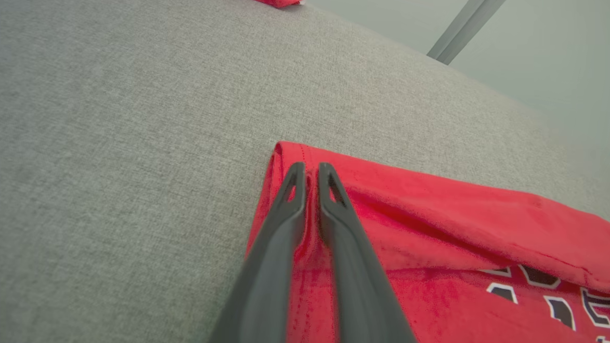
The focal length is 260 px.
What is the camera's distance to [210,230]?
12.4 cm

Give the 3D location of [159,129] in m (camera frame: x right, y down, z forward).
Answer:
(-0.083, -0.024, 0.140)

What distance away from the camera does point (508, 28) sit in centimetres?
56.2

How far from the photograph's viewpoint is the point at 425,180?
0.566 feet

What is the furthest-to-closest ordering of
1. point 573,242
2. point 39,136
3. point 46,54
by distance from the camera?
1. point 573,242
2. point 46,54
3. point 39,136

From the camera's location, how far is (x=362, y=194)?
0.137 meters

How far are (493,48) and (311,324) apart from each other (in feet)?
2.519

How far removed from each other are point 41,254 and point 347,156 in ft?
0.504

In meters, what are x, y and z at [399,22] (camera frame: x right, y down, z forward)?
(0.224, -0.355, 0.582)

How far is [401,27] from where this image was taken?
0.591 metres

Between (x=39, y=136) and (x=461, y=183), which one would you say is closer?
(x=39, y=136)

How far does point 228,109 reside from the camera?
0.162 meters

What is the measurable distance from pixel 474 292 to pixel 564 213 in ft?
0.453

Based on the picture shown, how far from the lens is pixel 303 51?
0.749ft

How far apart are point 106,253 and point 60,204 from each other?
0.032 m

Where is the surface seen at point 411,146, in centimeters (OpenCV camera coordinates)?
(8.5, -2.0, 20.3)

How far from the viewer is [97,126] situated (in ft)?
0.426

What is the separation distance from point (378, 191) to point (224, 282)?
0.090m

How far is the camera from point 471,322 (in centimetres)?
13.8

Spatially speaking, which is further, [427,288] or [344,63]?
[344,63]

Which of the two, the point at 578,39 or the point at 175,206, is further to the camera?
the point at 578,39

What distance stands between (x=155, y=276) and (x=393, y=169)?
14.4 cm

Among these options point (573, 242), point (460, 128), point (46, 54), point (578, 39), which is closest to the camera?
point (46, 54)
